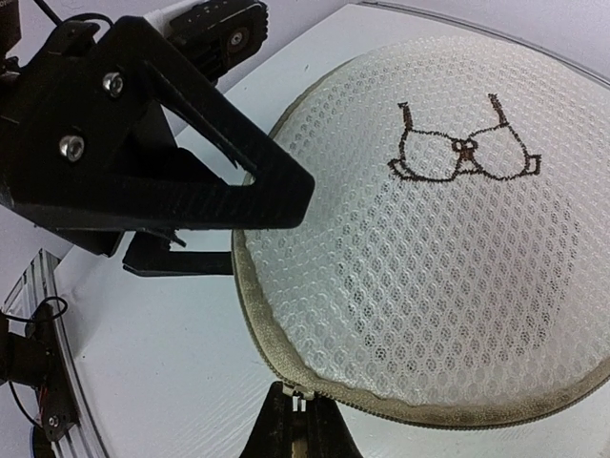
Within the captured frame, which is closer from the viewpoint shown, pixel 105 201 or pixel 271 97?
pixel 105 201

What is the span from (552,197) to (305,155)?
0.255ft

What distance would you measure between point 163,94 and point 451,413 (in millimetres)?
117

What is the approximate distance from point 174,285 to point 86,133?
28.0cm

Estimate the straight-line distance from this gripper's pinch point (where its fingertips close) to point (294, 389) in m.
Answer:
0.021

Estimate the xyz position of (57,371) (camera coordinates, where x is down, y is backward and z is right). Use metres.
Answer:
(0.178, -0.308, -0.302)

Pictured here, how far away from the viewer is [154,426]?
0.258 meters

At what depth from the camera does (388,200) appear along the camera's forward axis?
9.0 cm

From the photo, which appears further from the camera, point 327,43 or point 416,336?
point 327,43

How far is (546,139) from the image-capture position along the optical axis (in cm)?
8.2

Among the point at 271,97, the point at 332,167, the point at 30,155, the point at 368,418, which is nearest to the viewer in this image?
the point at 30,155

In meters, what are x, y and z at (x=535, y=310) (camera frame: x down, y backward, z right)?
(0.021, -0.068, 0.061)

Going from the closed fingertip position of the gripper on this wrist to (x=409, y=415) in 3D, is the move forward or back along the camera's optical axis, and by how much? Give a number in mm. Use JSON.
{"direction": "back", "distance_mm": 27}

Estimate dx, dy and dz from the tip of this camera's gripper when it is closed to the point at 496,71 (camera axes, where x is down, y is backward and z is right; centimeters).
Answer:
(-10.9, -0.1, 7.2)

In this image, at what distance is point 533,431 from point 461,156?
0.697 ft

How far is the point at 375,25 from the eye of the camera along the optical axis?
445mm

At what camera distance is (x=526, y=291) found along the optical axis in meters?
0.070

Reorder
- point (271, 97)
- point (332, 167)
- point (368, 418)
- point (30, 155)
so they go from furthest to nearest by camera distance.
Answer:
1. point (271, 97)
2. point (368, 418)
3. point (332, 167)
4. point (30, 155)

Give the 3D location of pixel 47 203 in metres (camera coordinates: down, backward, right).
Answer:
(-0.007, -0.066, -0.063)

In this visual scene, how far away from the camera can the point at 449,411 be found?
0.066 metres

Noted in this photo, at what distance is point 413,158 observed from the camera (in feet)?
0.304

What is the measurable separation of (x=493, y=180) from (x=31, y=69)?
146 millimetres

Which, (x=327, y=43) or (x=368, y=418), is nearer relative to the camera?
(x=368, y=418)

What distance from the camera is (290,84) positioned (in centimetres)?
42.9

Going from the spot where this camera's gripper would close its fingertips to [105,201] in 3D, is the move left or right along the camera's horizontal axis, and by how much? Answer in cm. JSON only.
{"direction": "left", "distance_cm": 5.0}

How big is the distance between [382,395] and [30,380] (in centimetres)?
43.7

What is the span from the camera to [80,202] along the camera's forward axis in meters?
0.070
